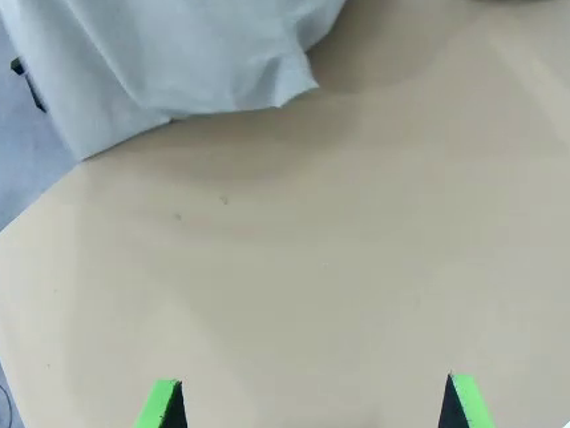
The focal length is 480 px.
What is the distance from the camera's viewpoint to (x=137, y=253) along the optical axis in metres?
0.54

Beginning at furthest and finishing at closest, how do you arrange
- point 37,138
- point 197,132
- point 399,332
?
point 37,138 > point 197,132 > point 399,332

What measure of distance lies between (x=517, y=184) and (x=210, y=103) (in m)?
0.34

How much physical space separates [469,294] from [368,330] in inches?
4.08

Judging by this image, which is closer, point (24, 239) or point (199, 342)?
point (199, 342)

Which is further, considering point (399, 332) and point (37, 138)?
point (37, 138)

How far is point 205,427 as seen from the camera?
45.3 centimetres

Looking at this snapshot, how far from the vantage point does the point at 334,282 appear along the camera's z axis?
18.55 inches

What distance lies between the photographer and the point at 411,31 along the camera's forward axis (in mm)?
545

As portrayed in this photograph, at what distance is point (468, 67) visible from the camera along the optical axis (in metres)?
0.51

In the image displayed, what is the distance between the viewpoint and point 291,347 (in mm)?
460

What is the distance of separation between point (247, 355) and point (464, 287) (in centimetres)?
22.4

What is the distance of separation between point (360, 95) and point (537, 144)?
20.5 centimetres

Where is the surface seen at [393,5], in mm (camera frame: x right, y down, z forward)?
(143, -263, 564)

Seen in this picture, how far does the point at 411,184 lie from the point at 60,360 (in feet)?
1.49

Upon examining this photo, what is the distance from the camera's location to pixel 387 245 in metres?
0.47

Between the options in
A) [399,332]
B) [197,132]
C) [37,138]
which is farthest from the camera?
[37,138]

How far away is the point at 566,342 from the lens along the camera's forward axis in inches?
15.43

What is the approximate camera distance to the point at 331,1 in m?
0.50

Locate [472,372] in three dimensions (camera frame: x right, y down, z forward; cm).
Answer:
(17.7, 14.4, 40.8)

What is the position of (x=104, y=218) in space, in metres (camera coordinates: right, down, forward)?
(-0.224, 0.005, 0.568)

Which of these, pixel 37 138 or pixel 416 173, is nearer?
pixel 416 173

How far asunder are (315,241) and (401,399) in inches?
7.08
